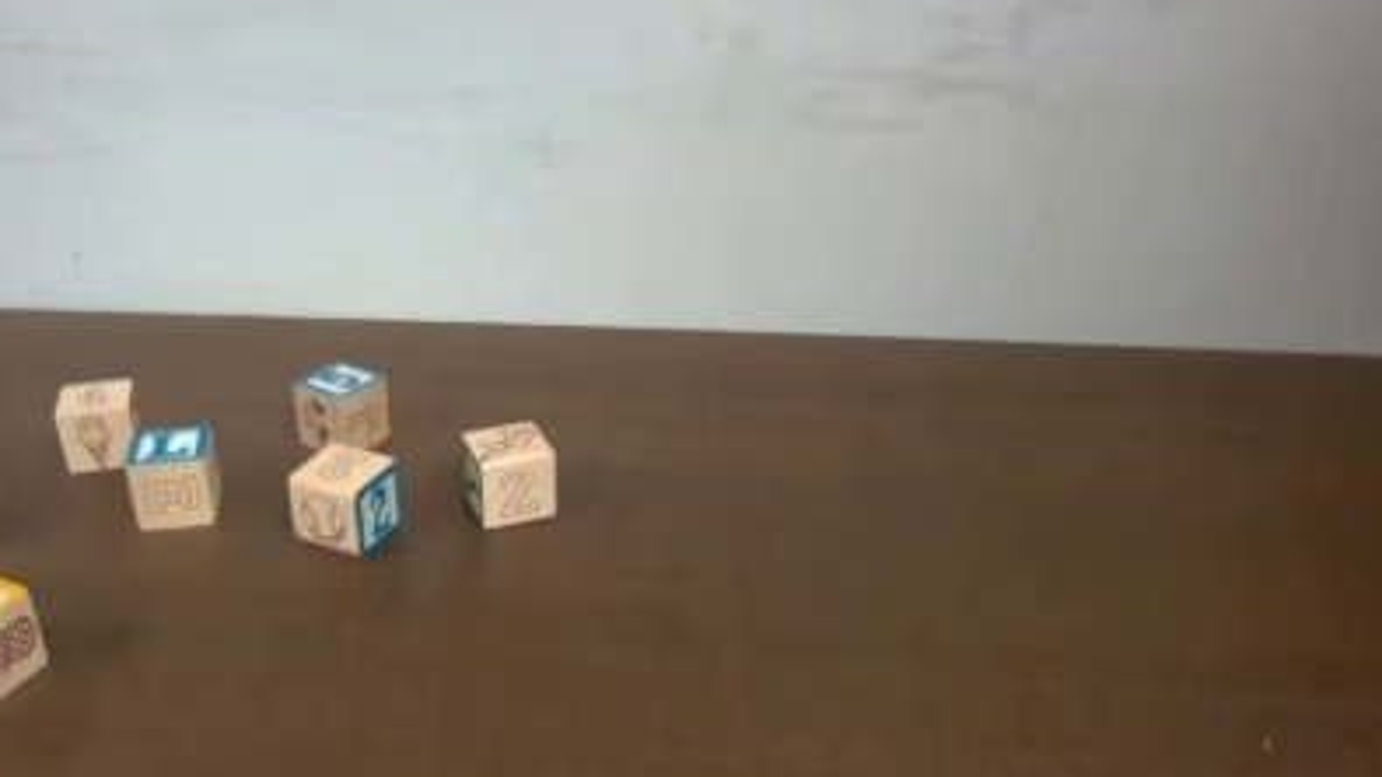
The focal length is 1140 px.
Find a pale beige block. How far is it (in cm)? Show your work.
Pixel: (96, 421)
Endpoints: (96, 383), (96, 470)
Size in the image = 470 - 383 = 87 px
Actual size ≈ 3.8 cm
Distance = focal length · actual size / size in the image = 1140 · 3.8 / 87 = 49.8 cm
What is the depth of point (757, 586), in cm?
41.9
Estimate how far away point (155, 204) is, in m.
0.63
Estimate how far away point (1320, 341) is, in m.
0.59
